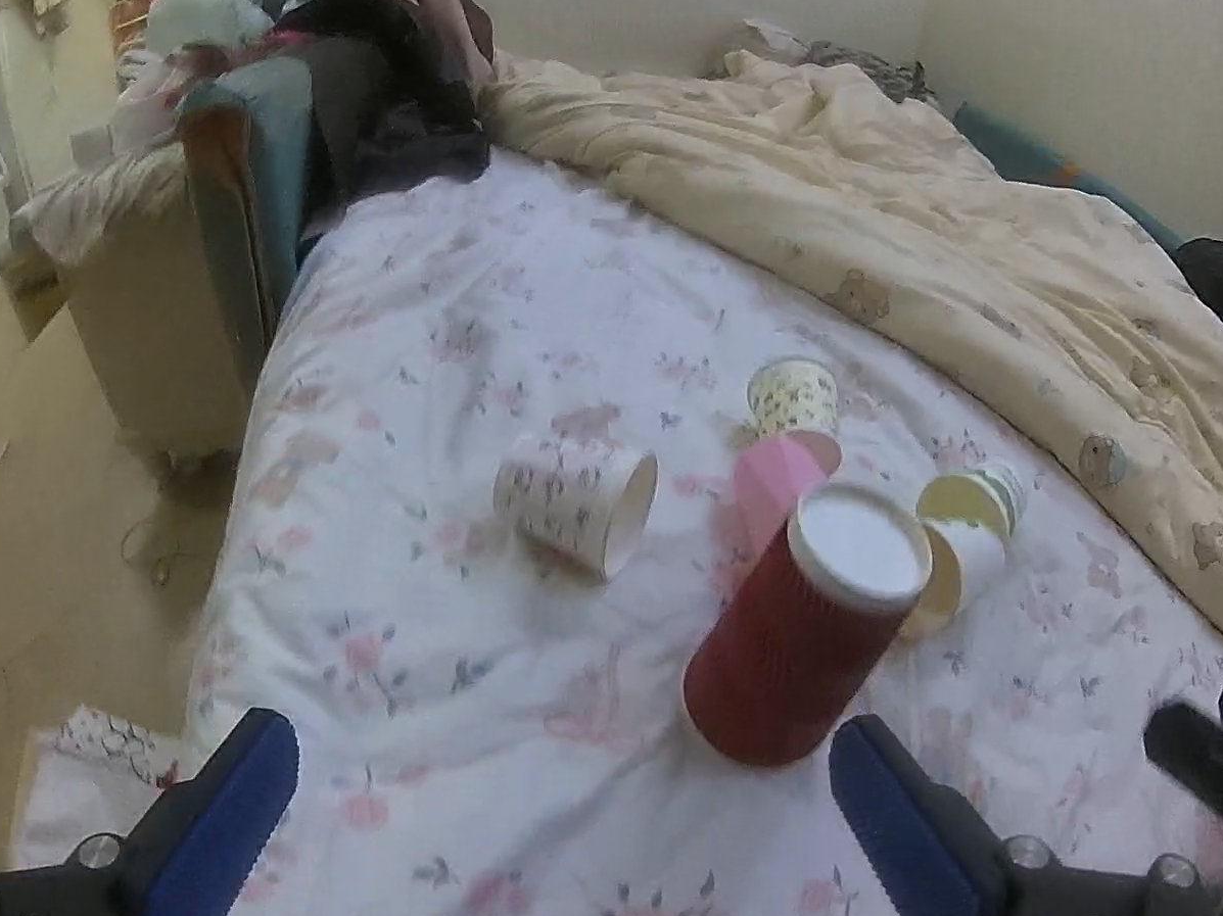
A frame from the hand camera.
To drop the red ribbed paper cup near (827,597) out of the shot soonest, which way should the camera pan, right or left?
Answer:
left
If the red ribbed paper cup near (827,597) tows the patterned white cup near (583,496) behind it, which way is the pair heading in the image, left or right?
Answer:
right
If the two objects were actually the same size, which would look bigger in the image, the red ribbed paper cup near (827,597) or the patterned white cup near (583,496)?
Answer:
the red ribbed paper cup
